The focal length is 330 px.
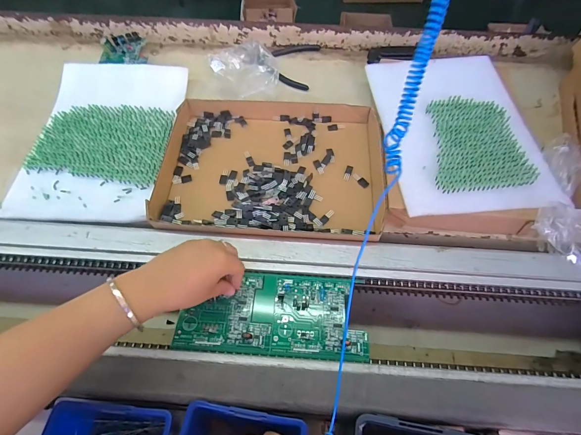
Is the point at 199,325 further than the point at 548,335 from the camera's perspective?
No

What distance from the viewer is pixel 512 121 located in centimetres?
49.2

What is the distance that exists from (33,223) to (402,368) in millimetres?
500

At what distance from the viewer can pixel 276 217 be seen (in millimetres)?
454

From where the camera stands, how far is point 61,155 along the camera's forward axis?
0.503 metres

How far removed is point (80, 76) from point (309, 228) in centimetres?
48.7

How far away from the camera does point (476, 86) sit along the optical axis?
520 millimetres

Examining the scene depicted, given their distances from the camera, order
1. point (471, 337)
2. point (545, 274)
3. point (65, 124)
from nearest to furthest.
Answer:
point (545, 274), point (471, 337), point (65, 124)

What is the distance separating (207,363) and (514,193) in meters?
0.440

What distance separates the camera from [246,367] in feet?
1.107

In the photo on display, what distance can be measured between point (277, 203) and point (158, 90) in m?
0.317

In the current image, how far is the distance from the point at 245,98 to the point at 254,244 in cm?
27.3

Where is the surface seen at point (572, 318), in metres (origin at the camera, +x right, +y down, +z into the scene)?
(0.423, 0.151, 0.487)

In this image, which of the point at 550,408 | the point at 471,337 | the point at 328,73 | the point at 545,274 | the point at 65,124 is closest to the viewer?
the point at 550,408

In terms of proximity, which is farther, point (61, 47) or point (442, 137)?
point (61, 47)

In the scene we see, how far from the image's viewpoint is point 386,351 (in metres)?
0.464

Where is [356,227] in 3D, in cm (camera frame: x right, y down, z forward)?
(9.1, 1.3, 44.9)

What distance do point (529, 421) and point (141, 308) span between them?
391 millimetres

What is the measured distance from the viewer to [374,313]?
0.500 metres

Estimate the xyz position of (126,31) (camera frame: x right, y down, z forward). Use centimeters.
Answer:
(-32.2, -36.6, 64.2)

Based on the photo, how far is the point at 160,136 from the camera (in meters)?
0.525

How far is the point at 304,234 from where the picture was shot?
44.0 centimetres

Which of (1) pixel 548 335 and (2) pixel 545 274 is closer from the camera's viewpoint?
(2) pixel 545 274
